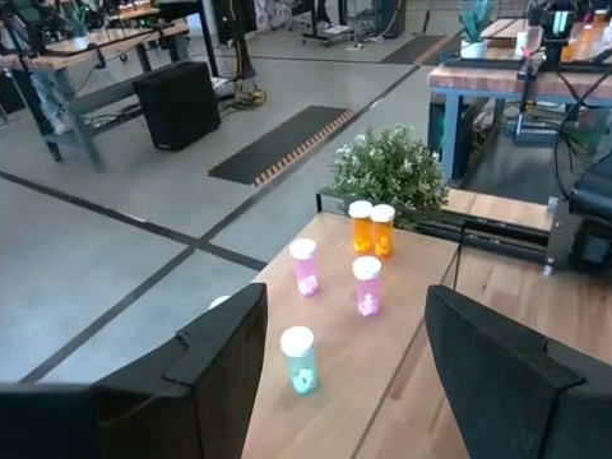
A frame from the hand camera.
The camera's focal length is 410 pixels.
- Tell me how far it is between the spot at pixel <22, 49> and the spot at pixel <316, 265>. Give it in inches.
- 139.8 inches
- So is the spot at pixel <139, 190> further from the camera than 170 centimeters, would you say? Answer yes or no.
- yes
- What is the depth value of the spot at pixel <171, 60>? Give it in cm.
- 380.9 centimeters
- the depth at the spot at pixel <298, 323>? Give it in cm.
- 42.3 centimeters
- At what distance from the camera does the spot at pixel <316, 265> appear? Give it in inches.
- 19.4 inches
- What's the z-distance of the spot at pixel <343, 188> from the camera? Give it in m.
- 0.625 meters
